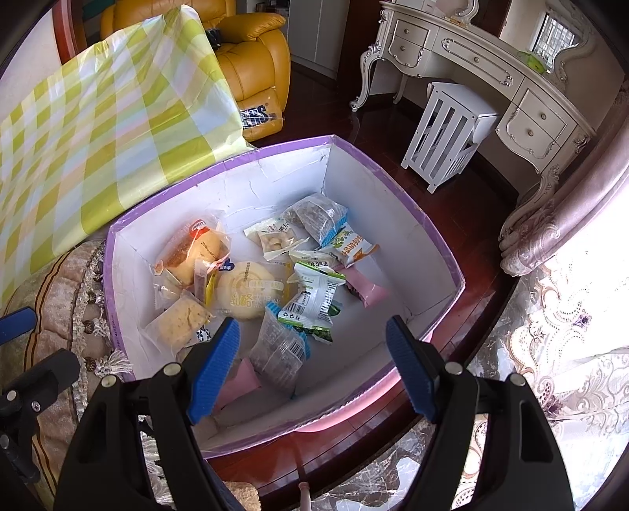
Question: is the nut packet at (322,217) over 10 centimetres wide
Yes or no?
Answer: No

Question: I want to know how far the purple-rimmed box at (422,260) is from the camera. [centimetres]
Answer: 25.4 centimetres

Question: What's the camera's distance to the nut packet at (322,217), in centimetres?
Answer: 30.8 centimetres

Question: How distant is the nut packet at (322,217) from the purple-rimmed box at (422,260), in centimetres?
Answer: 13.6 centimetres

